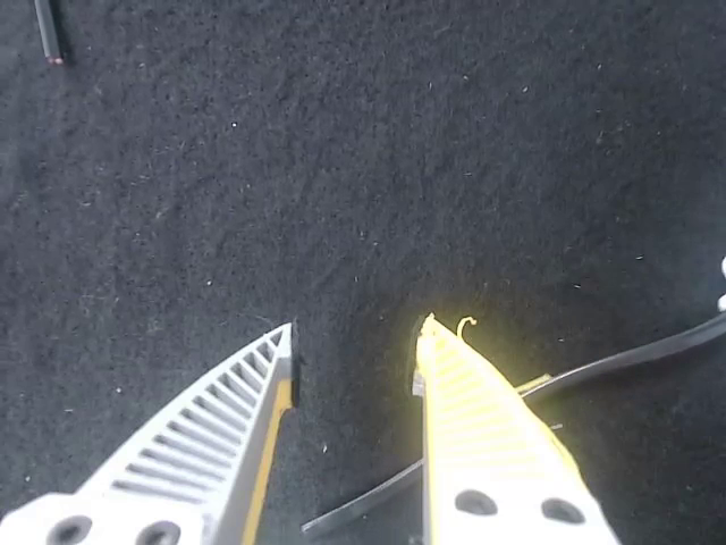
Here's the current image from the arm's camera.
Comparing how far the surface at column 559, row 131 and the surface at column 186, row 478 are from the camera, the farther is the surface at column 559, row 131.
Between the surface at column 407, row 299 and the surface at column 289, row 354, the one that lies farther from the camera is the surface at column 407, row 299.
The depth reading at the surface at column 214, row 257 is 16 centimetres.
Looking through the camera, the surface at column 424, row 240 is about 16 centimetres away.
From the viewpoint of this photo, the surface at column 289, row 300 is 16 centimetres away.
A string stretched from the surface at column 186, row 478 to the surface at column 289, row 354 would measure 4 centimetres.
